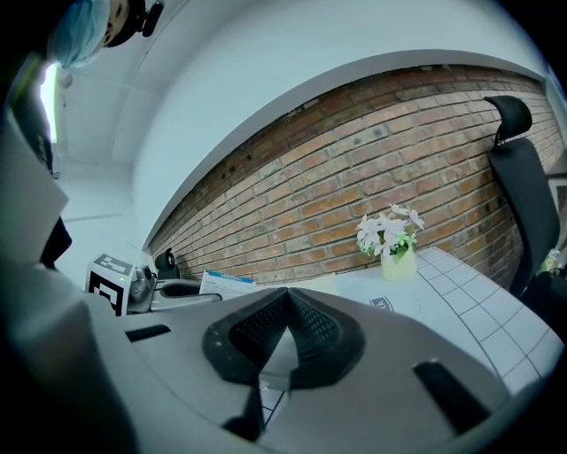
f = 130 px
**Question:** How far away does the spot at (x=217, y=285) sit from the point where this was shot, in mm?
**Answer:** 185 mm

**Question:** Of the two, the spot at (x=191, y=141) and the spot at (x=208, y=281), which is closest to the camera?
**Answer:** the spot at (x=208, y=281)

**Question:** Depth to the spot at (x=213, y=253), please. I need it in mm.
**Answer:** 821 mm

